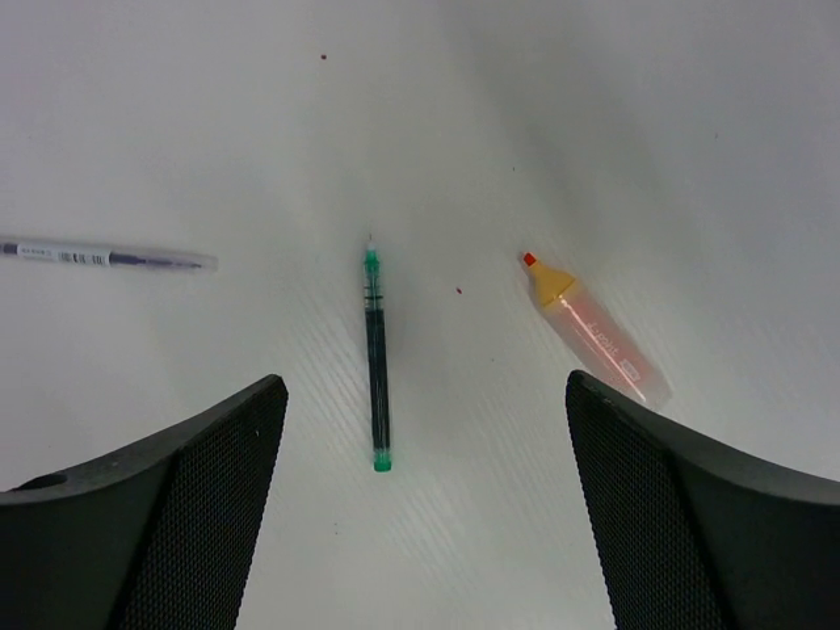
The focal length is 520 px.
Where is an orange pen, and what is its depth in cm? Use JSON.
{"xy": [584, 324], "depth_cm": 25.6}
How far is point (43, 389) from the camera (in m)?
0.276
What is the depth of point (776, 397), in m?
0.270
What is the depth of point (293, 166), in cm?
26.4
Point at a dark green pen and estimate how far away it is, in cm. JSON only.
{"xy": [374, 315], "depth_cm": 26.7}
